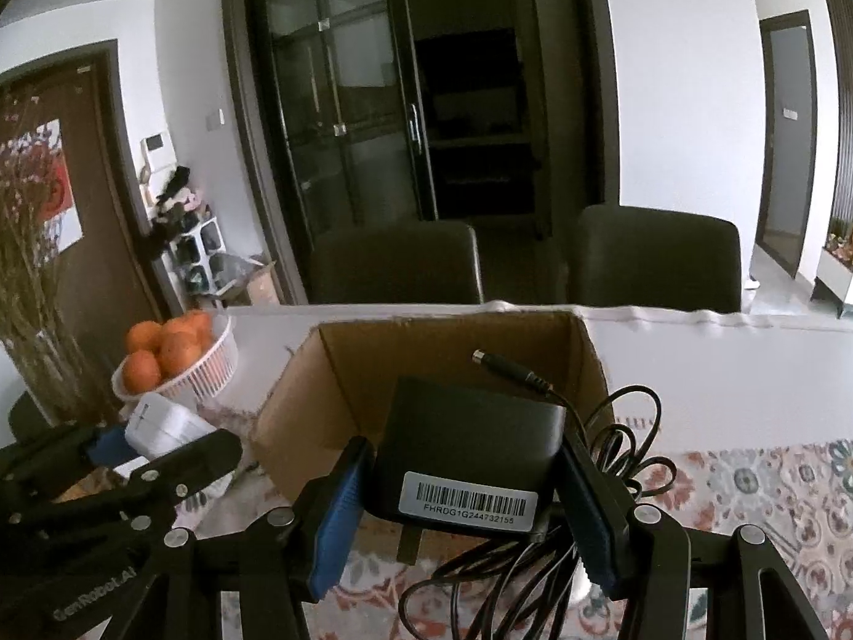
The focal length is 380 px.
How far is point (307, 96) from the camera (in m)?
1.295
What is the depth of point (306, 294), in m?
1.864
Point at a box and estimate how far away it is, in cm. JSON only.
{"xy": [334, 390], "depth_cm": 35.5}
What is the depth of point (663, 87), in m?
0.933
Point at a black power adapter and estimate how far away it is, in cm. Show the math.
Position in the image: (464, 459)
Edge pixels: (379, 445), (549, 475)
Span in pixels = sqrt((549 - 379)^2 + (475 - 445)^2) = 173 px
Physical span: about 4.8 cm
Depth = focal length * physical span / span in pixels = 380 * 4.8 / 173 = 10.5 cm
